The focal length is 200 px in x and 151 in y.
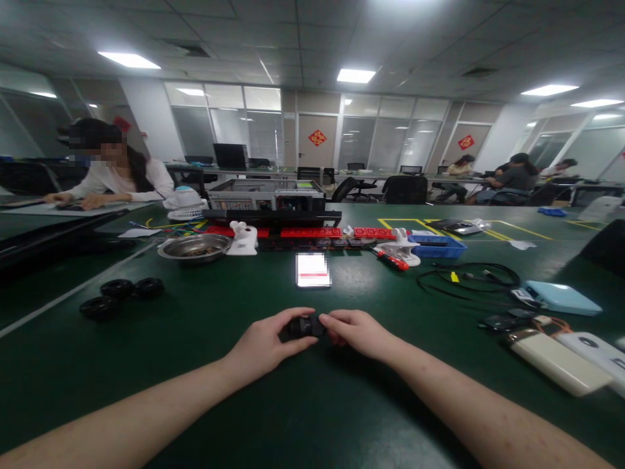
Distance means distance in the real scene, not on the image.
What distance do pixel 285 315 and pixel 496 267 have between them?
60.7 centimetres

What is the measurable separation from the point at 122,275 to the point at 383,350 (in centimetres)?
58.6

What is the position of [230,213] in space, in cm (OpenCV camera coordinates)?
(-30.6, -10.5, 78.7)

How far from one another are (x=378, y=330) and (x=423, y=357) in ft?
0.186

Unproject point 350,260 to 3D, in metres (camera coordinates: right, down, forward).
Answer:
(0.111, 0.098, 0.575)

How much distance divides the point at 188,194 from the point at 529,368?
1108 mm

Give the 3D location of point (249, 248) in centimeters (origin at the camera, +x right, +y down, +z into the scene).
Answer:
(-17.7, 5.4, 59.0)

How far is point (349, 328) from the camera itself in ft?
0.836

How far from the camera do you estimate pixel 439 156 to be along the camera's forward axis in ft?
18.729

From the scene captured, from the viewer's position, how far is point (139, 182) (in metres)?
1.263

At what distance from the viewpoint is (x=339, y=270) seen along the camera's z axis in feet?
1.694

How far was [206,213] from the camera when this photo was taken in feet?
1.989

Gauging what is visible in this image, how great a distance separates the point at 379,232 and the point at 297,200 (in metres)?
0.457

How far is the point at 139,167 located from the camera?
126.3 cm

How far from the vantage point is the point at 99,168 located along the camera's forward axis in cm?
126.5

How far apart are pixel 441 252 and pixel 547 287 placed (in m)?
0.227

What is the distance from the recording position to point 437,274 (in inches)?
19.55

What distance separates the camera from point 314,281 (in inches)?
18.28
